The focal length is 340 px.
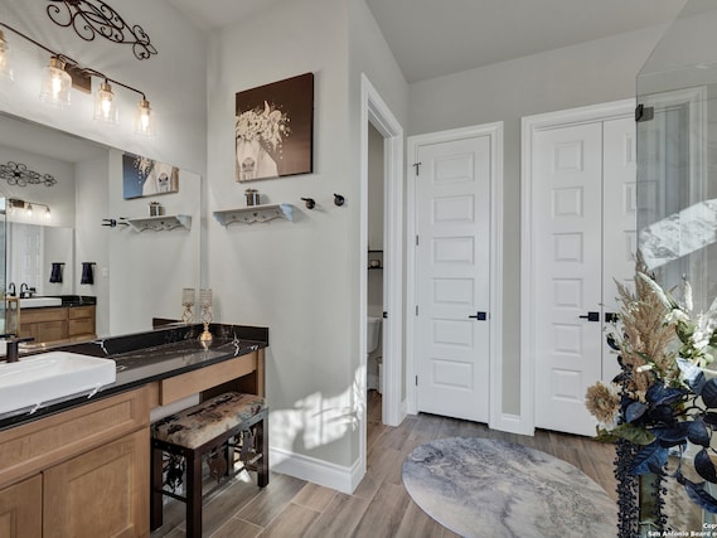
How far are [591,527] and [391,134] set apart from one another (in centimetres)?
281

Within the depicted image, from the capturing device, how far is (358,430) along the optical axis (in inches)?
82.6

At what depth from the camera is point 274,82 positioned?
7.24ft

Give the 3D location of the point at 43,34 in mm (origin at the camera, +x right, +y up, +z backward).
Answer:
(-1466, 1090, -1575)

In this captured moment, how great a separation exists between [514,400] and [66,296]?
10.1 feet

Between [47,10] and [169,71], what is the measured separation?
2.12 ft

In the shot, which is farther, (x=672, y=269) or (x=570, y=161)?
(x=570, y=161)

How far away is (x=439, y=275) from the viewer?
304 cm

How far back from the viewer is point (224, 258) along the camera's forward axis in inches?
93.1

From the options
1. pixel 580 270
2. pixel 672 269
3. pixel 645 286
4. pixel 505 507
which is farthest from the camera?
pixel 580 270

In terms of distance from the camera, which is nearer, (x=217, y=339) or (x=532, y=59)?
(x=217, y=339)

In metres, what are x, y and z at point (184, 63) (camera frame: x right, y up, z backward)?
(-1.17, 1.38, -2.28)

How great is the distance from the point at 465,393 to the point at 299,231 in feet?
6.63

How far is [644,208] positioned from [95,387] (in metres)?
2.73

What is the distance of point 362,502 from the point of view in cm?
191

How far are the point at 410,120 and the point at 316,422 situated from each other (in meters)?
2.65

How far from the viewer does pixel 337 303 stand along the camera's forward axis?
2022 mm

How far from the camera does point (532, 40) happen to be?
2.61 meters

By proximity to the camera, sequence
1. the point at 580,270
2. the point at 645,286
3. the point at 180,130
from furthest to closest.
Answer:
the point at 580,270
the point at 180,130
the point at 645,286

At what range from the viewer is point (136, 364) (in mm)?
1689

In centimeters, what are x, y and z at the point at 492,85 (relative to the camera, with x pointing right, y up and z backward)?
(111, 153, -289)

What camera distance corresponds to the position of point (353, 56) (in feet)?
6.77

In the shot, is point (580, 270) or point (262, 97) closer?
point (262, 97)
